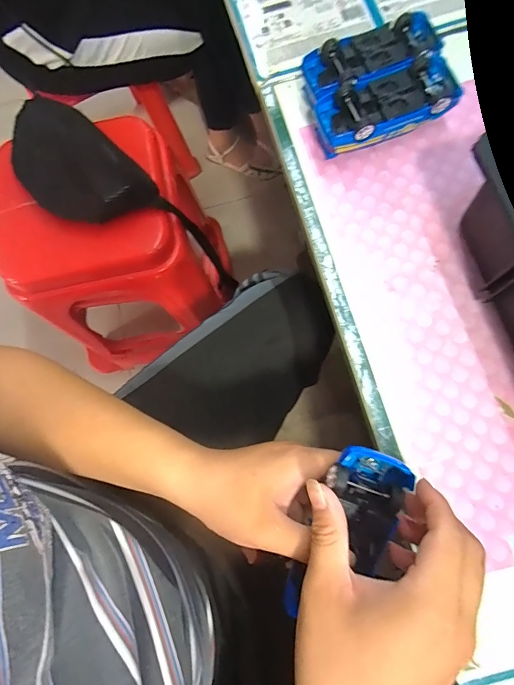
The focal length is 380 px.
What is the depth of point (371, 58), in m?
0.367
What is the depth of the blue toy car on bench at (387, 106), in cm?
37.4
